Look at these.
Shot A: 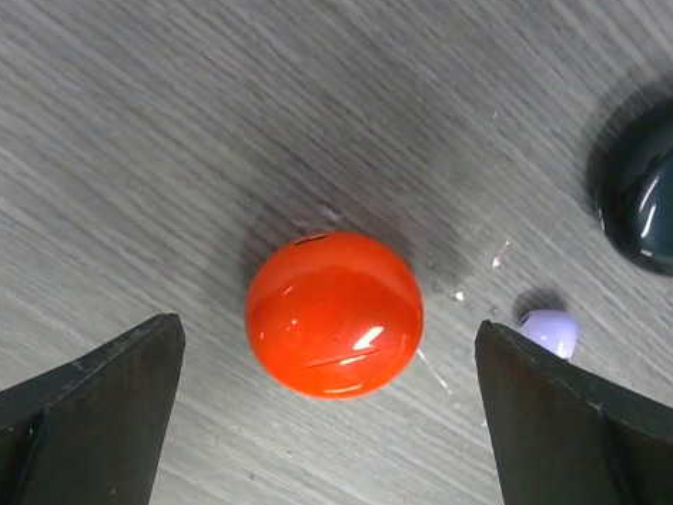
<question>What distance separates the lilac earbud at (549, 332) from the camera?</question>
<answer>16.0 cm</answer>
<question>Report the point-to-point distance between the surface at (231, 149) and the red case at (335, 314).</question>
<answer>5.0 cm</answer>
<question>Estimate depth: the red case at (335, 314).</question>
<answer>14.3 cm</answer>
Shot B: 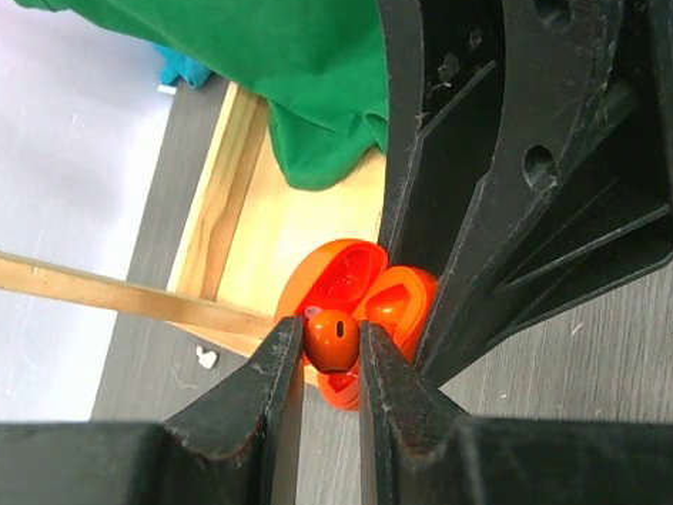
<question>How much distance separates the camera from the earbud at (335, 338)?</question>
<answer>13.7 cm</answer>
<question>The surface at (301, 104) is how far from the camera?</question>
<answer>50.9 cm</answer>
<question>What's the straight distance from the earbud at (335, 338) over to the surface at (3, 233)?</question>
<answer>58.8 cm</answer>
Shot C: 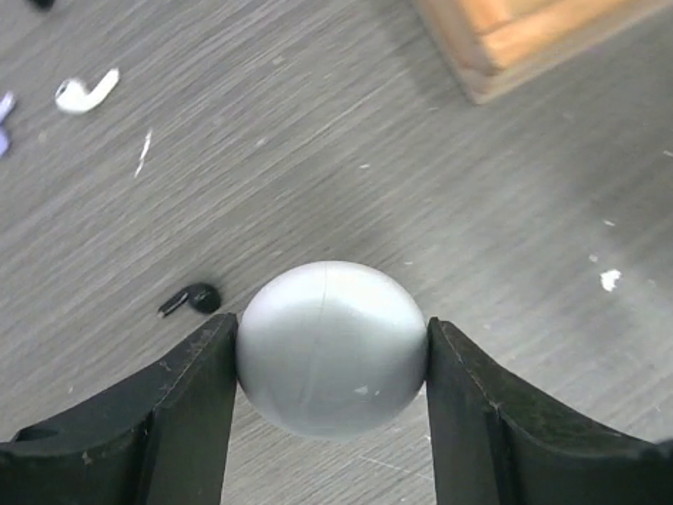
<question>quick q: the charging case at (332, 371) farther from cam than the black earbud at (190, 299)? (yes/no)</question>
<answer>no</answer>
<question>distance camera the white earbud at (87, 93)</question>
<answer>28.6 cm</answer>
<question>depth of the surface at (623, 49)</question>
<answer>27.4 cm</answer>
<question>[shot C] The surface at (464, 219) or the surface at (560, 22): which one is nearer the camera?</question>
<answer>the surface at (560, 22)</answer>
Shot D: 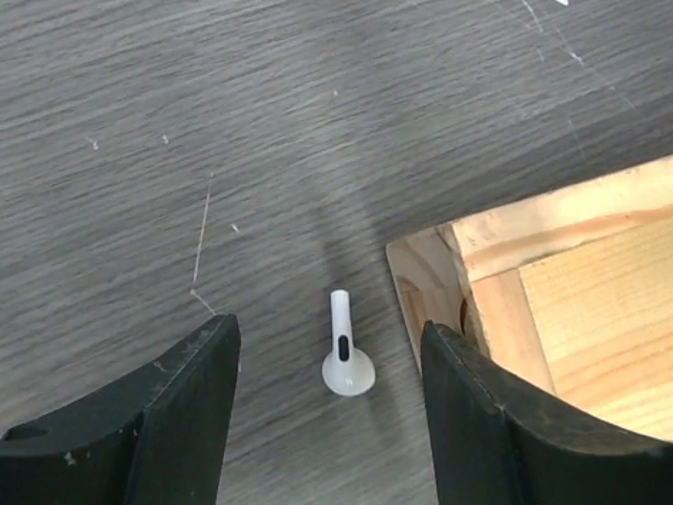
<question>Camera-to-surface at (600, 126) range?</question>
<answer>20.4 cm</answer>
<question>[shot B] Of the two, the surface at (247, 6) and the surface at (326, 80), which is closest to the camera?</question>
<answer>the surface at (247, 6)</answer>
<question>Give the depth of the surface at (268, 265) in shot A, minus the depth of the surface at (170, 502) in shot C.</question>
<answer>6.0 cm</answer>
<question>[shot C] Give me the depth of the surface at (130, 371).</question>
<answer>28.0 cm</answer>
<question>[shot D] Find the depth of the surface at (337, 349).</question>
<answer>16.8 cm</answer>
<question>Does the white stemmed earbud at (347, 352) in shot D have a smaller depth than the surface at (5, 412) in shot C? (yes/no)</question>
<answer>yes</answer>
